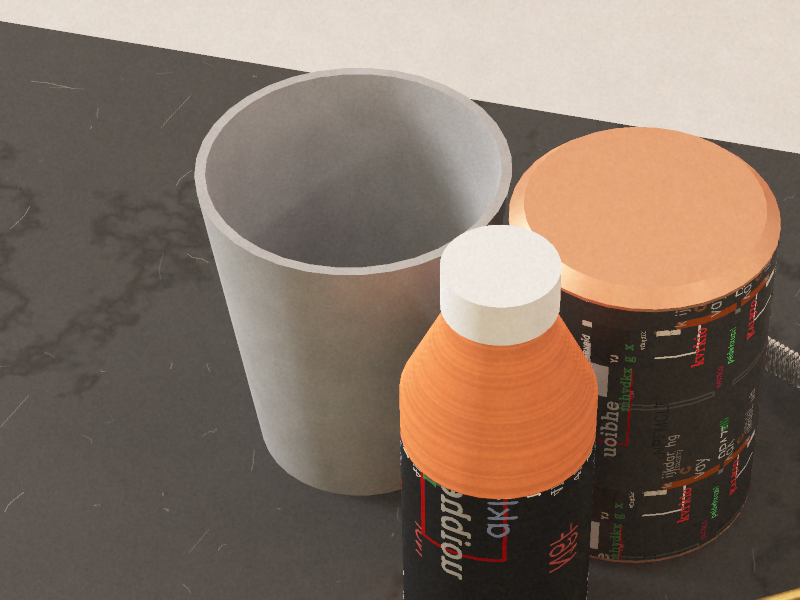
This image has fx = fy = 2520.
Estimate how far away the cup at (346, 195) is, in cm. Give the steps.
Actual size ≈ 11.3 cm
Edge pixels: (259, 423), (395, 71)
Size in the image = sqrt((395 - 259)^2 + (423 - 71)^2) = 377 px
Distance from the camera = focal length * actual size / size in the image = 2520 * 11.3 / 377 = 75.5 cm
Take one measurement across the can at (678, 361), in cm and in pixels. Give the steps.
Actual size ≈ 12.4 cm
Edge pixels: (622, 128), (720, 533)
Size in the image = sqrt((720 - 622)^2 + (533 - 128)^2) = 417 px
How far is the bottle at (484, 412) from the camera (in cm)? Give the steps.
Actual size ≈ 5.0 cm
Edge pixels: (400, 412), (596, 412)
Size in the image = 596 - 400 = 196 px
Distance from the camera = focal length * actual size / size in the image = 2520 * 5.0 / 196 = 64.3 cm
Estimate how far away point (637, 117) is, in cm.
202.4
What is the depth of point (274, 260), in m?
0.680
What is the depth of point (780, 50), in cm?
208.4
